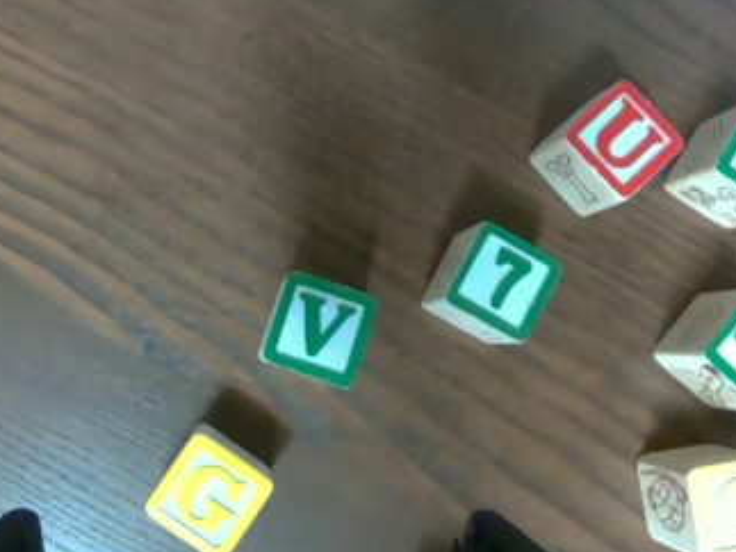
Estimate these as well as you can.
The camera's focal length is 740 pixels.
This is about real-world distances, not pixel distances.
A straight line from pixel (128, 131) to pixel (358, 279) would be 98 mm long.
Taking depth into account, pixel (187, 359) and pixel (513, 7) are 176 mm apart.
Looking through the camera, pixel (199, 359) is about 254 mm away.
